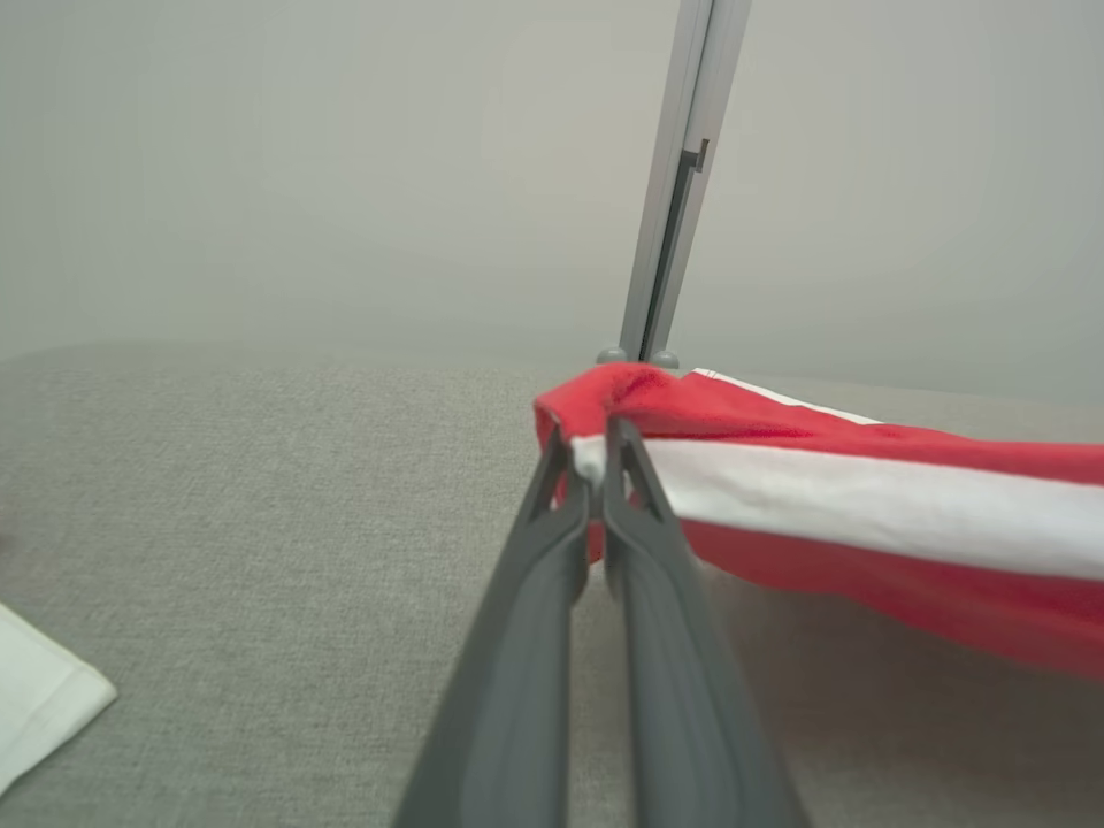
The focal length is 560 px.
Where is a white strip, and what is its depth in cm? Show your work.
Pixel: (919, 510)
Edge pixels: (990, 569), (1002, 474)
Size in pixels = sqrt((1002 - 990)^2 + (569 - 474)^2) = 96 px
Actual size: about 1.7 cm
Depth = focal length * actual size / size in pixels = 560 * 1.7 / 96 = 9.9 cm
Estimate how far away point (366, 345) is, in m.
0.687
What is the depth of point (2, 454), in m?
0.270
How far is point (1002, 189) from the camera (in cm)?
66.0
